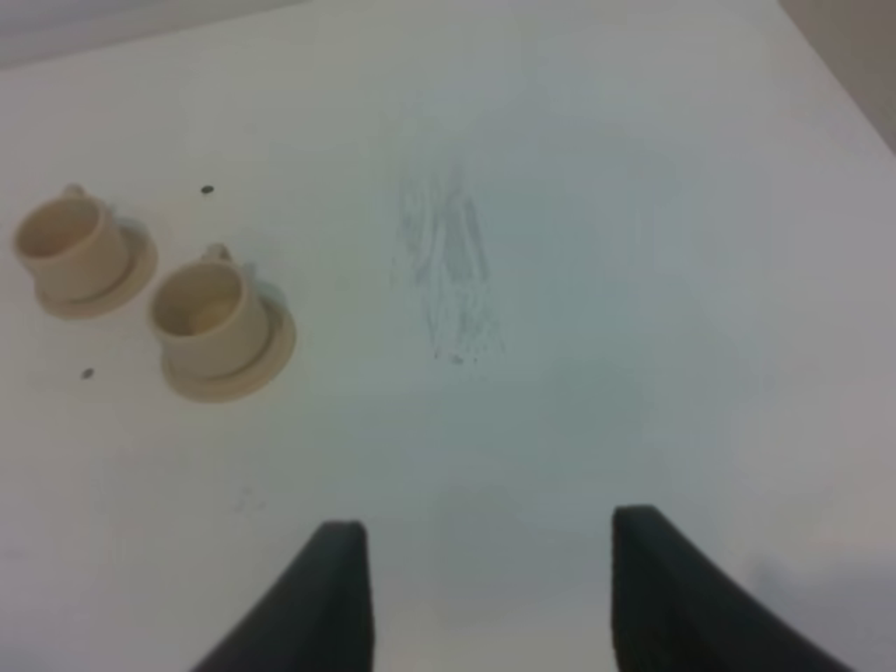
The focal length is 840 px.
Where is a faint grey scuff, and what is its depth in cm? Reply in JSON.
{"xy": [443, 255], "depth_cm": 52.0}
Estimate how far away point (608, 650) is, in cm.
35.9
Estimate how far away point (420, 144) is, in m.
0.589
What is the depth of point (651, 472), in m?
0.408
